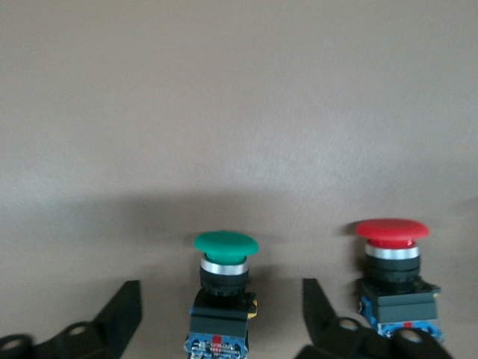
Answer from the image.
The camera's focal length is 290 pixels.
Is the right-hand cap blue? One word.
Red
Relative to the gripper, how far over to the left or right is the red-capped button at pixel column 392, row 269, in centimetres? No need to be exact. Answer in JSON. Use signs: + is right.
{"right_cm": 10}
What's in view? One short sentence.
A green-capped button, a red-capped button and two black gripper fingers on or over a plain grey surface.
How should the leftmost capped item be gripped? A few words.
Gently, by its sides below the cap.
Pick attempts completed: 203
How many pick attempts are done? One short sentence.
203 pick attempts have been completed.
